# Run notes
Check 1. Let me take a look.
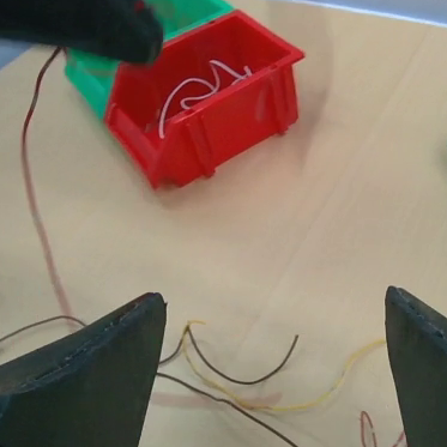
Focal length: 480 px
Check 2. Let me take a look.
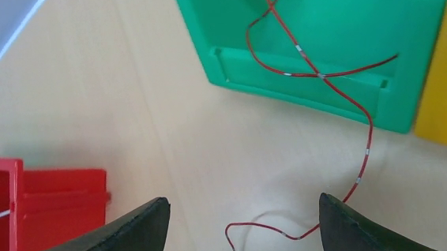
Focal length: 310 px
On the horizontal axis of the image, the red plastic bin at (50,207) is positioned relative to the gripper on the left.
